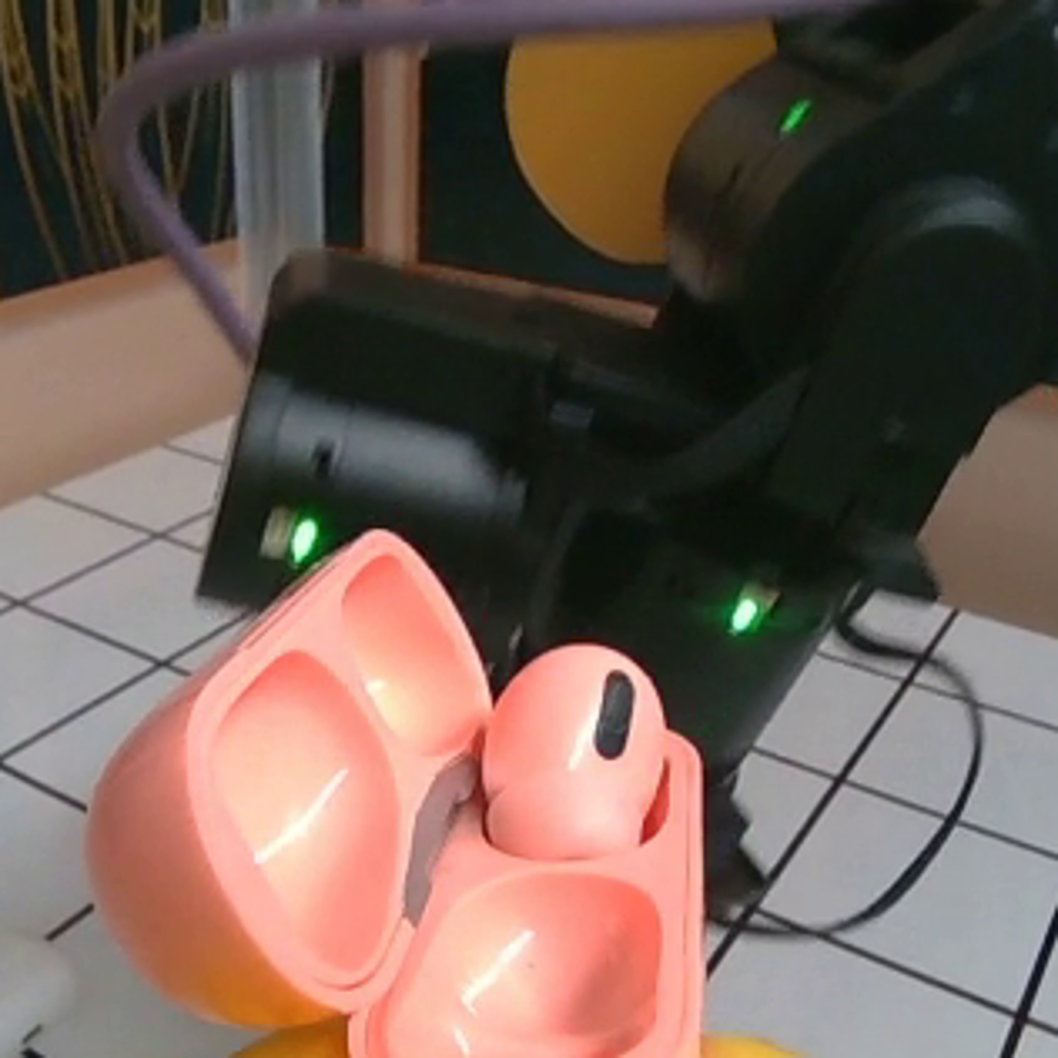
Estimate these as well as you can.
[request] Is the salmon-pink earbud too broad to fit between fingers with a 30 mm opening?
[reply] no
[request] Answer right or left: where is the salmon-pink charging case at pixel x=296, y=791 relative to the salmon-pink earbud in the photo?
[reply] left
